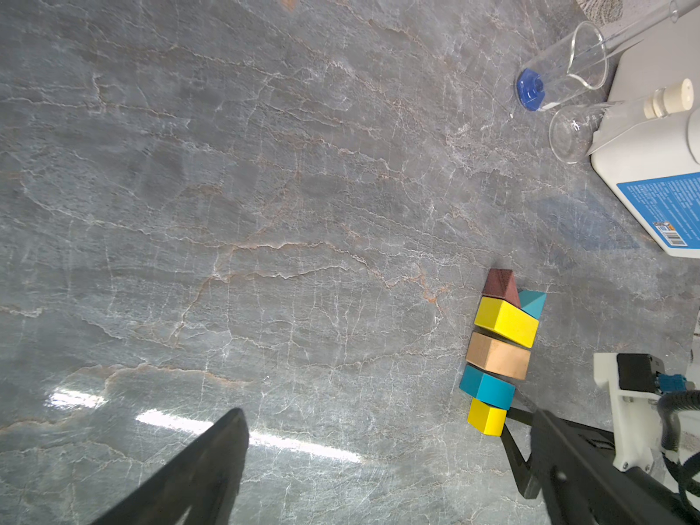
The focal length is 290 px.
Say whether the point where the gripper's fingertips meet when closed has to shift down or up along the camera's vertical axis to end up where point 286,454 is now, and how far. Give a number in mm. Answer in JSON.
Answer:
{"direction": "down", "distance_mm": 89}

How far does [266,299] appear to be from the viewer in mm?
227

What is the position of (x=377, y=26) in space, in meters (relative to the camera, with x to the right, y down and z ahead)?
(0.025, -0.190, 0.250)

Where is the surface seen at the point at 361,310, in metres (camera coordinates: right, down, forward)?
(0.011, 0.038, 0.253)

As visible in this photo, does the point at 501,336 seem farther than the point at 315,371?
Yes

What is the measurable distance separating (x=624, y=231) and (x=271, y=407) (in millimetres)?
521

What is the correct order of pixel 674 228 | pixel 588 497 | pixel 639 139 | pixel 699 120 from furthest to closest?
pixel 674 228
pixel 639 139
pixel 699 120
pixel 588 497

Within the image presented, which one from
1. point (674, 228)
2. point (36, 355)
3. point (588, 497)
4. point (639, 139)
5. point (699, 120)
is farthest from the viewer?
point (674, 228)

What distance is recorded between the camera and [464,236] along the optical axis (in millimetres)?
289

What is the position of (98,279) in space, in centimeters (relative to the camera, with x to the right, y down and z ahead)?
(-14.8, 1.0, 19.5)

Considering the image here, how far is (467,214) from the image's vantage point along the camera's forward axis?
0.951ft

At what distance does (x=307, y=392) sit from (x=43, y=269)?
174mm

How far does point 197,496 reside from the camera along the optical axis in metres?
0.09

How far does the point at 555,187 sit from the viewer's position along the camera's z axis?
337 millimetres

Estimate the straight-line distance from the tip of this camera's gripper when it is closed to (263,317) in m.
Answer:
0.15

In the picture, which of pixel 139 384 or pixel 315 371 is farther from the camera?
pixel 315 371

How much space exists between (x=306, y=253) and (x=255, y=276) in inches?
1.59

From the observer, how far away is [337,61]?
0.24 metres

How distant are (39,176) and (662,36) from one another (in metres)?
0.63

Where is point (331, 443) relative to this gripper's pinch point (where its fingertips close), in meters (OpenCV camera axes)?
(-0.026, 0.091, 0.153)

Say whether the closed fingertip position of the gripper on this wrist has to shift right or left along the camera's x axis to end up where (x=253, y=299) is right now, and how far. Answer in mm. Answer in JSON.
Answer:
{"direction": "left", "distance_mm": 81}

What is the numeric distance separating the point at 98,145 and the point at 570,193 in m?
0.46

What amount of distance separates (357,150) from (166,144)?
0.435 ft

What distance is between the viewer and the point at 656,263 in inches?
17.08

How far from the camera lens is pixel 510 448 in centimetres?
26.1

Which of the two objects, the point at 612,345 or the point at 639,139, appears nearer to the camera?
the point at 639,139

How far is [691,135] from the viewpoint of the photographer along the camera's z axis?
0.26m
